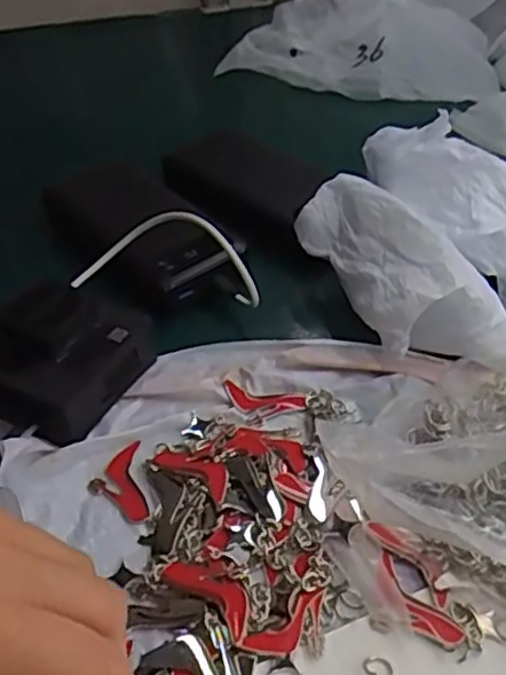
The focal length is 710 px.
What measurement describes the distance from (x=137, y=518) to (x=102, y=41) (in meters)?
0.648

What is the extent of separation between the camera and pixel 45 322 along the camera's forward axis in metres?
0.376

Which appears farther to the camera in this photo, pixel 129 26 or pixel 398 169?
pixel 129 26

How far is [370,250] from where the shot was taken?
408mm

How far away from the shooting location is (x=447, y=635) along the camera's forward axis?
289 millimetres

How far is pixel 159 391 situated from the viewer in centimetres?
39.6

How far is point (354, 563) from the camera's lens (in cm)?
31.3

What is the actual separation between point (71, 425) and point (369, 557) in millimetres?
157

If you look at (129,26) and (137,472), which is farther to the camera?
(129,26)

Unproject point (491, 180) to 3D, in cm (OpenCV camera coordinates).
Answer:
(14.4, -9.5, 42.2)

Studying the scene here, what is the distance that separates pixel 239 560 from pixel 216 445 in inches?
2.54

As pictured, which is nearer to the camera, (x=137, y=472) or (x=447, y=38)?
(x=137, y=472)

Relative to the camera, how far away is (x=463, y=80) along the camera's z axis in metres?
0.674

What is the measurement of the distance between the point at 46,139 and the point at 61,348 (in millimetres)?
618

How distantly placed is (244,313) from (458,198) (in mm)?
152

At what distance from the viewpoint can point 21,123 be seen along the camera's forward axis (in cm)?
88.0

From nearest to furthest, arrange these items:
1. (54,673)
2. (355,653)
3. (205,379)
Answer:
(54,673) < (355,653) < (205,379)

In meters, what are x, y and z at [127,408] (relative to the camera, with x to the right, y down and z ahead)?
(-0.067, 0.038, 0.389)

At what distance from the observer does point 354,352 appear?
0.399 metres

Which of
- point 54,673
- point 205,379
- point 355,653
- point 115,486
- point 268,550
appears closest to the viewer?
point 54,673

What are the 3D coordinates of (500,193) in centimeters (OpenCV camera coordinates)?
(14.8, -8.6, 41.7)

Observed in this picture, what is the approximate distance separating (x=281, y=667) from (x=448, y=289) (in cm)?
18.6

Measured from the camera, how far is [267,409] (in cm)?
38.2
